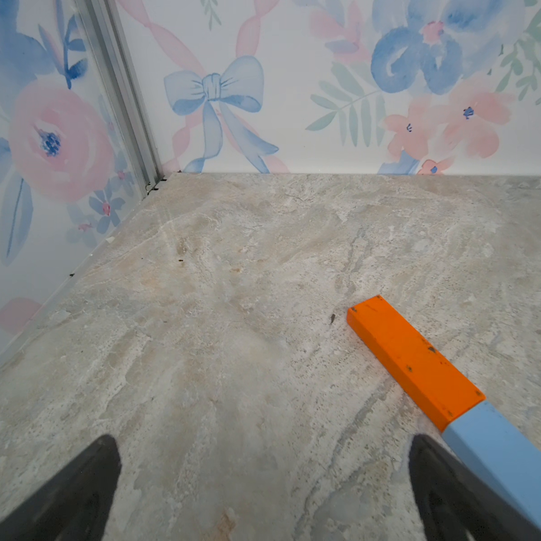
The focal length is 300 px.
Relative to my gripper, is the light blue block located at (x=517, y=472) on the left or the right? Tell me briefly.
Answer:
Confirmed: right.
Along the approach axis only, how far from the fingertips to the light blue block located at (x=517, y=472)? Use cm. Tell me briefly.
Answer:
Estimated 2.5 centimeters.
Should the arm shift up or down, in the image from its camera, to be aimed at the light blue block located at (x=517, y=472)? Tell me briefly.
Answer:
It has to go down to point at the light blue block located at (x=517, y=472).
